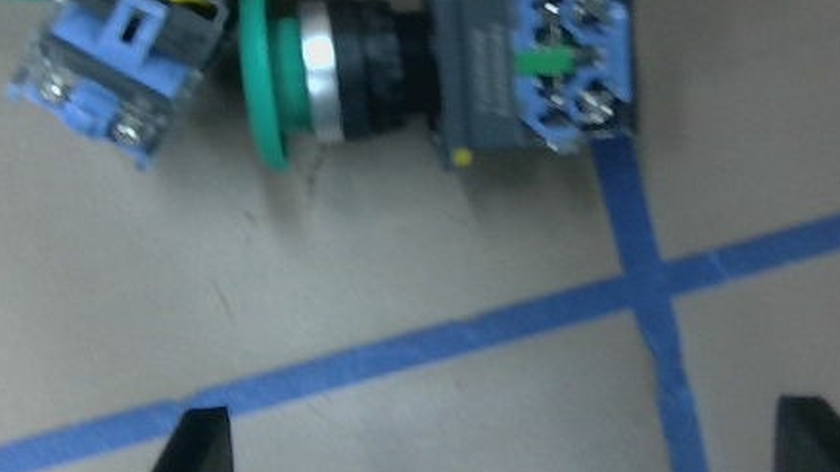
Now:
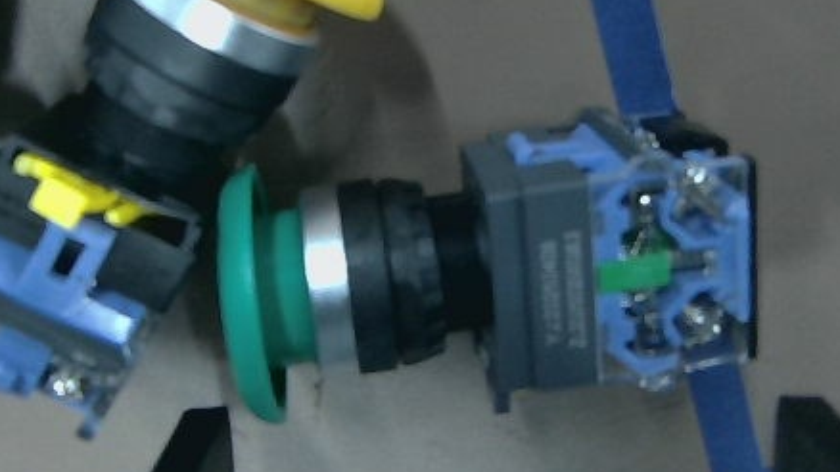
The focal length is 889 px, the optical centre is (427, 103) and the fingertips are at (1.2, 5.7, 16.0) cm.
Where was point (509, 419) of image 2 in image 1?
[459, 209]
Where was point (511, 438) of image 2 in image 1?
[461, 228]
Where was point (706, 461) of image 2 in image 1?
[616, 254]
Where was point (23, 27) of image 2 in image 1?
out of view
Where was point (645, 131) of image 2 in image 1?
out of view
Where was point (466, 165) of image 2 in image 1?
out of view
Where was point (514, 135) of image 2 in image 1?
out of view
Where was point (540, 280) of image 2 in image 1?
[473, 61]
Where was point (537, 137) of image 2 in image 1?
out of view
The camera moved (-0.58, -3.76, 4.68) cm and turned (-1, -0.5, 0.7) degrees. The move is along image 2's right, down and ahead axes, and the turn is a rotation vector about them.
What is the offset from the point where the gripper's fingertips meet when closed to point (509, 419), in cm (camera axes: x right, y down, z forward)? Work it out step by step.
In image 1: (459, 209)
Lens distortion: small
Corrected for the turn = (459, 209) rotated by (1, 0.5, -0.7) degrees = (468, 193)
Disparity in y = 193 - 419 = -226 px
Pixels from centre = 193 - 103 = 90 px
Depth = (focal length · move down - pixels from centre · move ahead) / disparity = (889 · (-3.76) - 90 · 4.68) / (-226) = (-3342.64 - 421.2) / (-226) = -3763.84 / (-226) = 16.7 cm
Right of the camera = (x - centre x) · depth / focal length = (509 - 427) · 16.7 / 889 = 1.5 cm
Down from the camera = (y - centre y) · depth / focal length = (419 - 103) · 16.7 / 889 = 5.9 cm
From the fingertips = (right, down, depth) - fingertips = (1.5, 5.9, 16.7) - (1.2, 5.7, 16.0) = (0.3, 0.2, 0.7) cm
Between the fingers? maybe
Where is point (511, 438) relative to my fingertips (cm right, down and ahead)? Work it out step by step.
In image 1: (461, 228)
Lens distortion: small
Corrected for the turn = (461, 228) rotated by (1, 0.5, -0.7) degrees = (470, 212)
Disparity in y = 212 - 438 = -226 px
Pixels from centre = 212 - 103 = 109 px
Depth = (focal length · move down - pixels from centre · move ahead) / disparity = (889 · (-3.76) - 109 · 4.68) / (-226) = (-3342.64 - 510.12) / (-226) = -3852.76 / (-226) = 17.0 cm
Right of the camera = (x - centre x) · depth / focal length = (511 - 427) · 17.0 / 889 = 1.6 cm
Down from the camera = (y - centre y) · depth / focal length = (438 - 103) · 17.0 / 889 = 6.4 cm
From the fingertips = (right, down, depth) - fingertips = (1.6, 6.4, 17.0) - (1.2, 5.7, 16.0) = (0.4, 0.7, 1.0) cm
Between the fingers? maybe
